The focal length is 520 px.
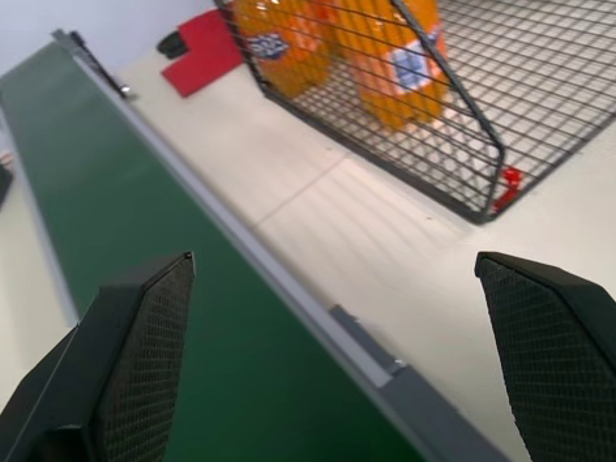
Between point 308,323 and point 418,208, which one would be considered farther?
point 418,208

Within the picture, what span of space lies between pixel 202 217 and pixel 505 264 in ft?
0.553

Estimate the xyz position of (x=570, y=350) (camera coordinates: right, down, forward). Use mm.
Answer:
(37, 17, 74)

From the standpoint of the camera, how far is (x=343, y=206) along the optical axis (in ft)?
1.110

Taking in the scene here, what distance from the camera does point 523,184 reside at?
0.296 meters

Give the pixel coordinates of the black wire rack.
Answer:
(465, 152)

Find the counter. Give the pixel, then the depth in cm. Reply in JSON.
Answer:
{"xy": [367, 223], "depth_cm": 32.2}

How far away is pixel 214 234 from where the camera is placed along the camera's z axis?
0.230 meters

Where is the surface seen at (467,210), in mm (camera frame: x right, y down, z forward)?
(90, -11, 294)

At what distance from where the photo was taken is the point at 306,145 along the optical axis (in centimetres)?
39.3

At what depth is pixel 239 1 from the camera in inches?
14.45

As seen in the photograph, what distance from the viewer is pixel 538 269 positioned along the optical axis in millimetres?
90

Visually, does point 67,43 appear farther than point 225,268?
Yes

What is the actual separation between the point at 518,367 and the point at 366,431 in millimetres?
71

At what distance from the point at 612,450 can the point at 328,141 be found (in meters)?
0.337

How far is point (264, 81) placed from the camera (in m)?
0.445

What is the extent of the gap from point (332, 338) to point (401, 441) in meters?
0.041

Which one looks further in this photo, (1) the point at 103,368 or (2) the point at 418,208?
(2) the point at 418,208

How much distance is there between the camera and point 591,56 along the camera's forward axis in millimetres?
332

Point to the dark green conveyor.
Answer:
(196,367)
